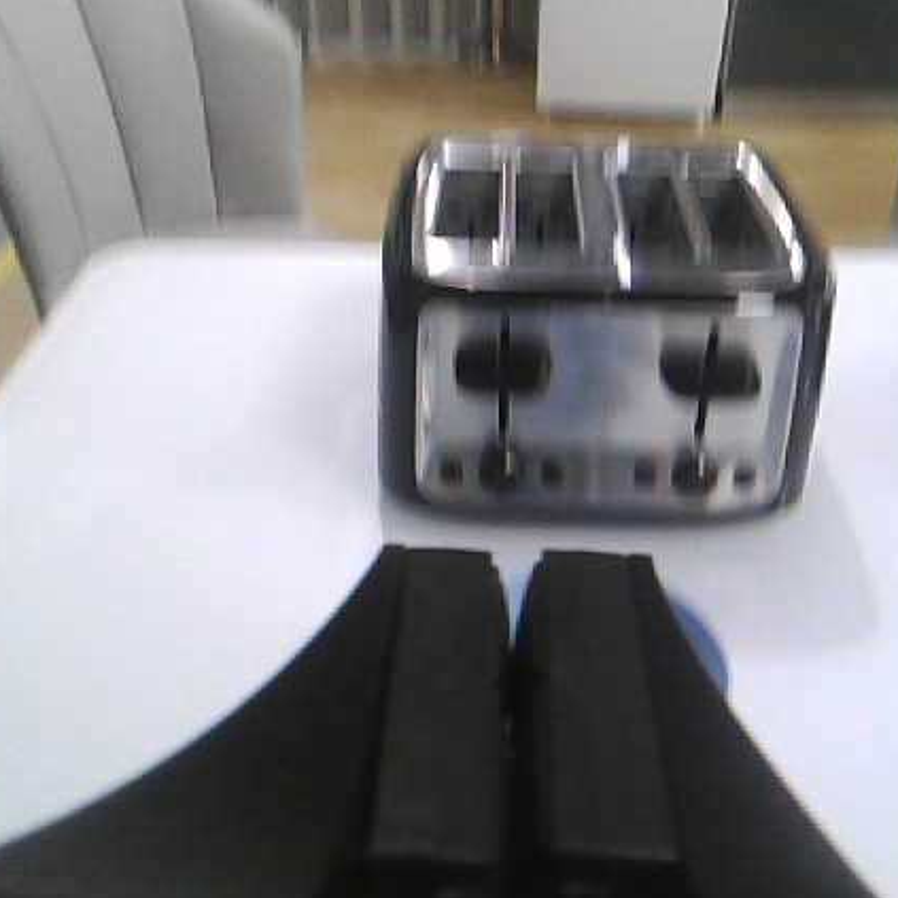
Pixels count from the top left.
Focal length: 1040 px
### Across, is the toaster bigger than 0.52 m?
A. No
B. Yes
A. No

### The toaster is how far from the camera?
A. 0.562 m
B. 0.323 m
A. 0.562 m

